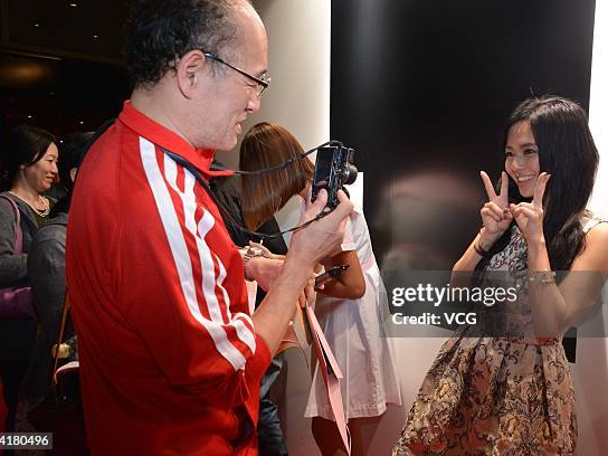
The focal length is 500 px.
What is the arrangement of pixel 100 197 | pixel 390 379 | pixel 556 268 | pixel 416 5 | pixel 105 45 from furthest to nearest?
pixel 105 45 → pixel 390 379 → pixel 416 5 → pixel 556 268 → pixel 100 197

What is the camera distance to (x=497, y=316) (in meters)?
1.60

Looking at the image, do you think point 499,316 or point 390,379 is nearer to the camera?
point 499,316

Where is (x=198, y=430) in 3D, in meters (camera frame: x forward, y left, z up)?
(0.96, 0.20, -0.39)

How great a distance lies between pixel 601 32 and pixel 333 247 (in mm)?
1026

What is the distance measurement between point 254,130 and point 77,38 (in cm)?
161

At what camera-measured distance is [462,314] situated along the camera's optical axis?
169 centimetres

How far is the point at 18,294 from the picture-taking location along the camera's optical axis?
7.27ft

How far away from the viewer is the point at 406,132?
5.80 feet

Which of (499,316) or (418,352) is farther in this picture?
(418,352)

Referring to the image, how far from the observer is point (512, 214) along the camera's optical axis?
58.4 inches

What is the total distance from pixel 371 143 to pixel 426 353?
82 centimetres

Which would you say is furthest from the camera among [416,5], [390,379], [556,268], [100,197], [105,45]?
[105,45]

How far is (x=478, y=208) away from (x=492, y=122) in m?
0.28

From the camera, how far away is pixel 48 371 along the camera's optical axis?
1.90 meters

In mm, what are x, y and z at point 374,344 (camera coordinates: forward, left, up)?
(2087, -297, -488)

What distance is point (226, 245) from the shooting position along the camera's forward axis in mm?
904

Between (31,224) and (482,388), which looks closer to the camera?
(482,388)

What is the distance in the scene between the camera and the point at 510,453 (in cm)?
144

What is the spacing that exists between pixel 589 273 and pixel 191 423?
1.17 meters

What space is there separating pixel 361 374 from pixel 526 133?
118cm

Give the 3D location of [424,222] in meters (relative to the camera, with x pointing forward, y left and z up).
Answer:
(1.79, -0.43, 0.02)

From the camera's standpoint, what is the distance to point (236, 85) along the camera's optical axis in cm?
94
